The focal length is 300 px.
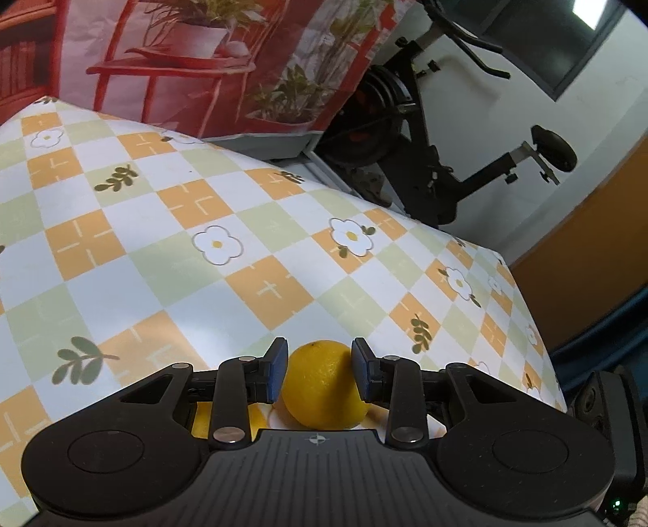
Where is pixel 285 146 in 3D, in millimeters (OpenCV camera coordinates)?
(-129, -497, 1103)

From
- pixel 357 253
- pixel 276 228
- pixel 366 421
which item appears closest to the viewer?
pixel 366 421

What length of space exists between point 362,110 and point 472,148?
0.526 m

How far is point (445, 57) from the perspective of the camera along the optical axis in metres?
1.053

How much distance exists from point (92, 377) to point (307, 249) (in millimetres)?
217

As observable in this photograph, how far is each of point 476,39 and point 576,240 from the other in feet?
2.190

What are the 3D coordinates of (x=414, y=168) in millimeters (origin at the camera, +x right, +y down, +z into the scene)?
(383, -418, 1113)

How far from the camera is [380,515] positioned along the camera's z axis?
38 mm

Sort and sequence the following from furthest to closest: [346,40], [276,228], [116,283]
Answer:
[346,40]
[276,228]
[116,283]

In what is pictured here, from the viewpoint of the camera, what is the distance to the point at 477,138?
1.127 meters

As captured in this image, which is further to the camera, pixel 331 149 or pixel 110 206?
pixel 331 149

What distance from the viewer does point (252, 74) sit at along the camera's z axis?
0.697 meters

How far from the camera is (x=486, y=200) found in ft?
4.002

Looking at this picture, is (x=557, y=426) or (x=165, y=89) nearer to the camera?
(x=557, y=426)

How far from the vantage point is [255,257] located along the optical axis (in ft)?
0.833

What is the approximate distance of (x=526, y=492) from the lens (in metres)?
0.035

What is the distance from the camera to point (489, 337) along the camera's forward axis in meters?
0.358

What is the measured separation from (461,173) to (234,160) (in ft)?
4.025

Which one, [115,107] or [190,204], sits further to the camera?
[115,107]

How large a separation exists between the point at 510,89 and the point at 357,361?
142.7 cm

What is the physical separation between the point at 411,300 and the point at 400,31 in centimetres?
121.1

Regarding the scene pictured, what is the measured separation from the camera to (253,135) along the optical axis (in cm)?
92.4

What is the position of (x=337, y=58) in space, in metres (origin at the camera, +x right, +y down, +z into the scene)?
(0.064, -0.729, 0.835)
